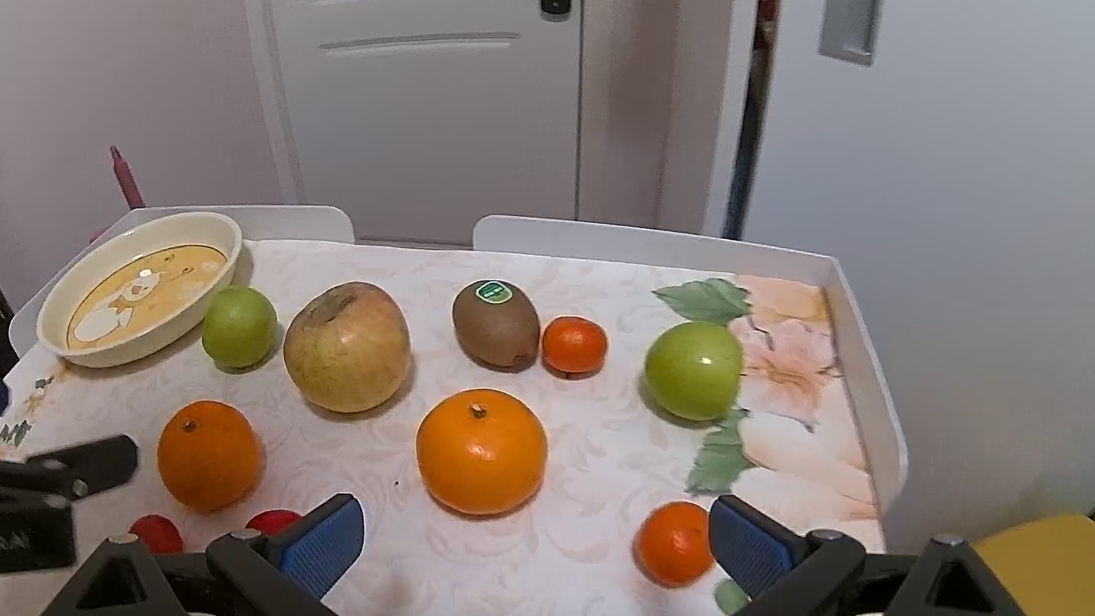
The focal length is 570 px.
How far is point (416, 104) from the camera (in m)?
1.209
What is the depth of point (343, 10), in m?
1.062
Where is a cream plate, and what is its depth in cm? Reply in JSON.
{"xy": [140, 289], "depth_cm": 40.9}
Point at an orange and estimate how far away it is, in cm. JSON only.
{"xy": [480, 446], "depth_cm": 24.4}
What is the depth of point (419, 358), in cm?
35.0
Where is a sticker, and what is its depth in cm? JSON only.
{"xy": [493, 292], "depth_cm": 33.6}
